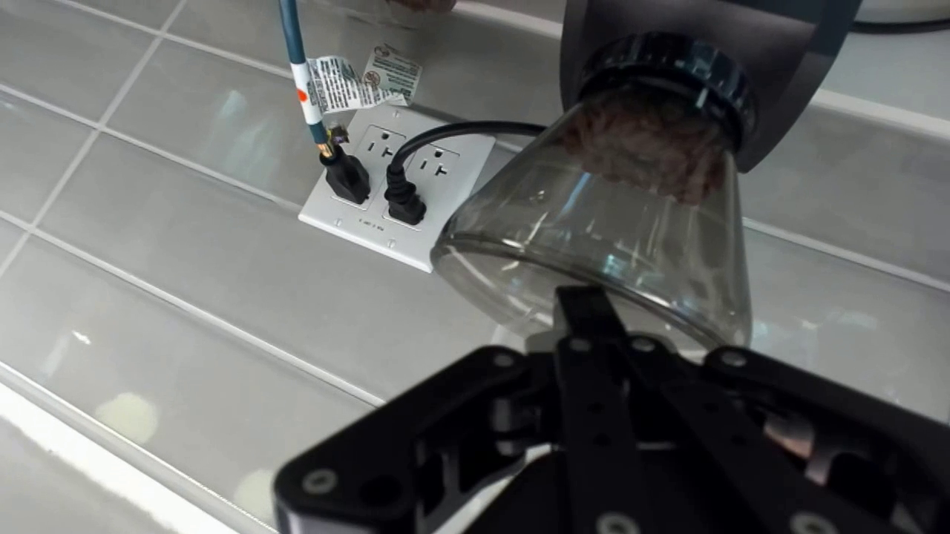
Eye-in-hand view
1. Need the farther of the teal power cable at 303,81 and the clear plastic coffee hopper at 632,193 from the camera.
the teal power cable
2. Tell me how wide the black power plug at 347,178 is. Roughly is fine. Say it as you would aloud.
twenty-seven millimetres
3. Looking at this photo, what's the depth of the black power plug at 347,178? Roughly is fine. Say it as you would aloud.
three hundred eighty-one millimetres
